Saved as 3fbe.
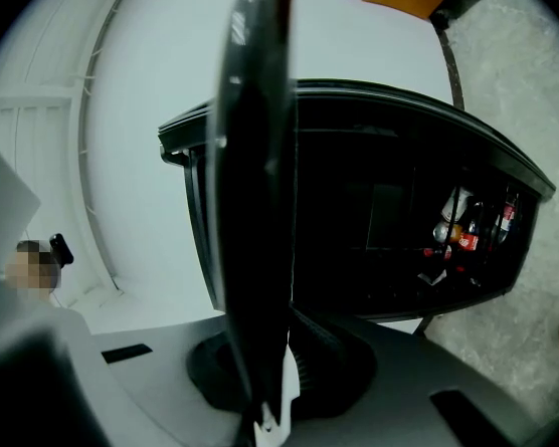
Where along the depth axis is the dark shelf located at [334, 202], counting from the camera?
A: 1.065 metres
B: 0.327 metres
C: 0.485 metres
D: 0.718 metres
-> C
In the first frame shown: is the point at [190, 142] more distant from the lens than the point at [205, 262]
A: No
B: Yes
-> A
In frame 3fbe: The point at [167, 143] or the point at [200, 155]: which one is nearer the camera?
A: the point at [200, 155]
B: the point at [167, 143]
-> B
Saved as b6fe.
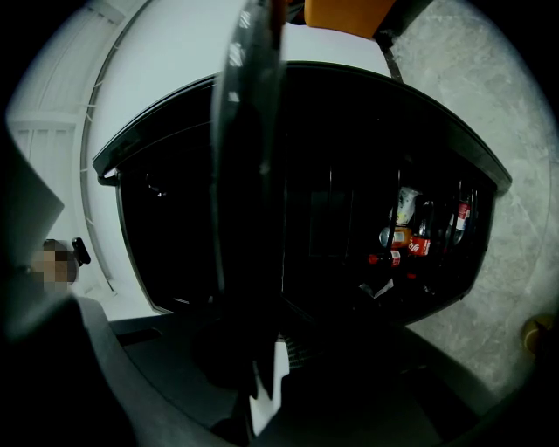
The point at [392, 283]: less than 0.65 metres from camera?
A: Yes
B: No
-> A
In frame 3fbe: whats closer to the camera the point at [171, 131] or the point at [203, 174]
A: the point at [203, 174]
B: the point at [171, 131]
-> B
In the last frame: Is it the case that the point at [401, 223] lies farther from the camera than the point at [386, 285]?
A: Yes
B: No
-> A
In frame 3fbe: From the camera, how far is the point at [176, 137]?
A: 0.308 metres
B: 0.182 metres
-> B
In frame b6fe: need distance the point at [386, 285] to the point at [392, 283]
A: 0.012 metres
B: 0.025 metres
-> B
